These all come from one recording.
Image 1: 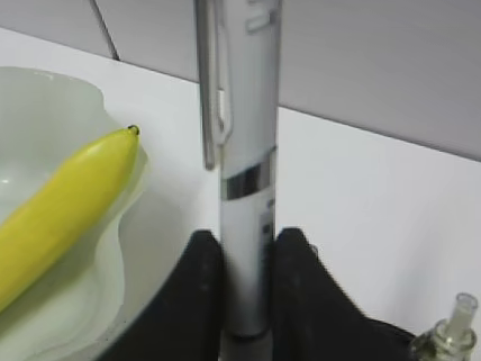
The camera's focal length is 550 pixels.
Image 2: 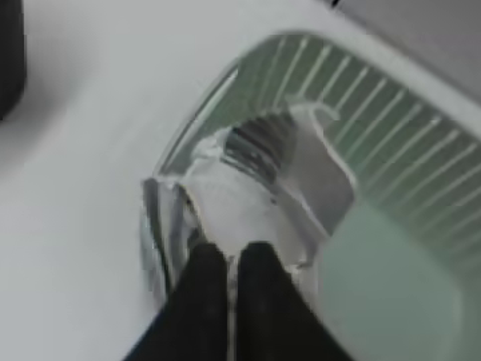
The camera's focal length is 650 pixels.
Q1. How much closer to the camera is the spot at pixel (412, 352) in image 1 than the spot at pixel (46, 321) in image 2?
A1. 6.3 inches

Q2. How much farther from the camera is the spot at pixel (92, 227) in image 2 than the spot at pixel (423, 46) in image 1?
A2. 2.5 inches

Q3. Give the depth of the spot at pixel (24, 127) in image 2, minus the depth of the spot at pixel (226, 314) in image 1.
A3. 8.7 inches

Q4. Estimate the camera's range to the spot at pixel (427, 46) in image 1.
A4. 10.3 inches

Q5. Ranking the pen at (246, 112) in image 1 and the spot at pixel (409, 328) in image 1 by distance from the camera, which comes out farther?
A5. the spot at pixel (409, 328) in image 1

